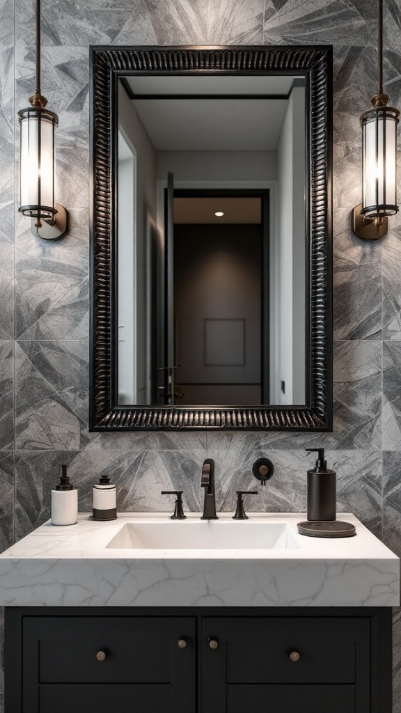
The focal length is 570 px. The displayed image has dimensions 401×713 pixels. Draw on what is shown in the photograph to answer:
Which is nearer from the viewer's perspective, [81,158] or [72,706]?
[72,706]

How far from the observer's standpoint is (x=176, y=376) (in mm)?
1768

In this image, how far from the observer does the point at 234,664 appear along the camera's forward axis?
1.34 meters

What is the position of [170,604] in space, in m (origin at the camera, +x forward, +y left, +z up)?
(1.31, 0.07, -0.57)

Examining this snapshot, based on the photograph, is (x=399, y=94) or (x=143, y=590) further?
(x=399, y=94)

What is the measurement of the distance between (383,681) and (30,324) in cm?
136

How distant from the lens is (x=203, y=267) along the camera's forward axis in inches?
69.1

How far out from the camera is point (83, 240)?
1.79 meters

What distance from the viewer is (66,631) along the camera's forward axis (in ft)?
4.41

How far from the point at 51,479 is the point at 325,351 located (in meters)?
0.93

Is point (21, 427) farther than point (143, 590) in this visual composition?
Yes

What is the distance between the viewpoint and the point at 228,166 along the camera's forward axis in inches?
69.8

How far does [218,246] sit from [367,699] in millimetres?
1248

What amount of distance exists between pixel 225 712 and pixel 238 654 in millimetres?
139

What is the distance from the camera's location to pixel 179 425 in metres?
1.75

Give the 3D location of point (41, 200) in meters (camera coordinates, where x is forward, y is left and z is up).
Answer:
(1.65, 0.46, 0.45)

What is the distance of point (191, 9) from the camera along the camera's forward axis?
177 centimetres

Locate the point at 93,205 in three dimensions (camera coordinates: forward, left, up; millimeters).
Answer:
(1745, 325, 461)

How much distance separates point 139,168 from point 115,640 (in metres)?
1.32

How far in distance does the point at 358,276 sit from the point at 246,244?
1.19 feet

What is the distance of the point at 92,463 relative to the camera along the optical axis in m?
1.79
